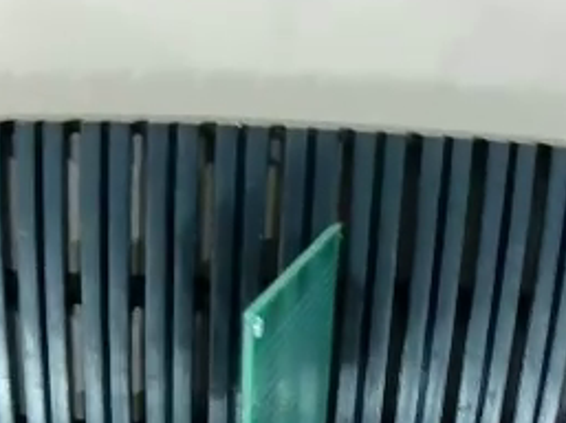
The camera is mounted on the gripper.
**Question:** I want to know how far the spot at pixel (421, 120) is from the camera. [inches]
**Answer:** The depth is 7.9 in.

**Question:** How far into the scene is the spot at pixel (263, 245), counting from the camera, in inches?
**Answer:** It's about 7.3 in away.

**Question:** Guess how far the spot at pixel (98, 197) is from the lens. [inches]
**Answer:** 7.1 in or so.

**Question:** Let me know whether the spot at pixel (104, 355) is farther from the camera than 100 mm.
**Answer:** Yep

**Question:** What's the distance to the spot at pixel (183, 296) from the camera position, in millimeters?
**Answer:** About 186 mm from the camera.

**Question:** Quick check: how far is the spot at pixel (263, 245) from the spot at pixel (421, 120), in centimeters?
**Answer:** About 5.4 cm, straight-line.

